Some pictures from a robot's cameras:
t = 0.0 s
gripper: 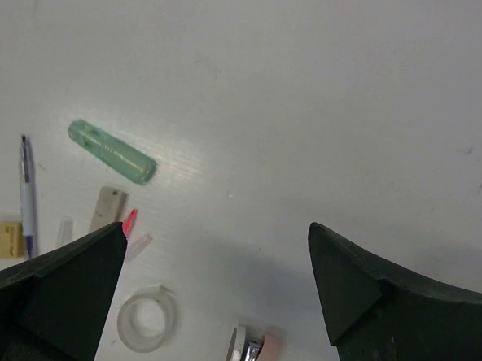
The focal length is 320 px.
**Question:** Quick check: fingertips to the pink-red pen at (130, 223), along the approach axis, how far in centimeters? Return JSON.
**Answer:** {"estimate_cm": 8.6}

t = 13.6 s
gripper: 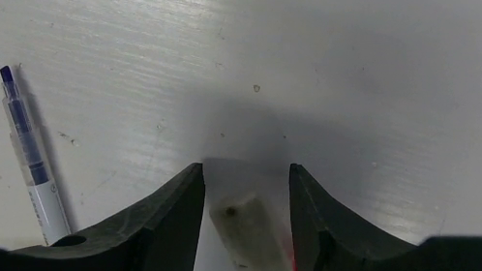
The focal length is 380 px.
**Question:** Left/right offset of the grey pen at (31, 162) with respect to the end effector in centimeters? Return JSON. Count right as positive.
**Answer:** {"right_cm": -8.2}

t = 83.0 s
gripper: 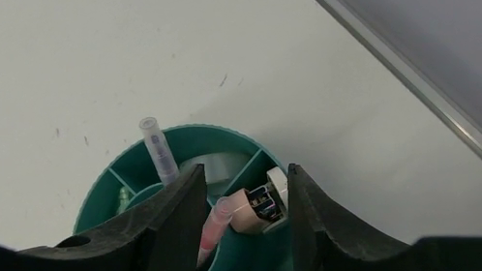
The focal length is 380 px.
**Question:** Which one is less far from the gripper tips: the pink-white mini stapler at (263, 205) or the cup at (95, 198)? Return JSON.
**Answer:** {"estimate": "pink-white mini stapler"}

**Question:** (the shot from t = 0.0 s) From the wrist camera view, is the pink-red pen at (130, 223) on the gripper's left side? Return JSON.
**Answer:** {"estimate": true}

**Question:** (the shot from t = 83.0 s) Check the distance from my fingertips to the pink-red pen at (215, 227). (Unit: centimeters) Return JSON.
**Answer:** {"estimate_cm": 6.2}

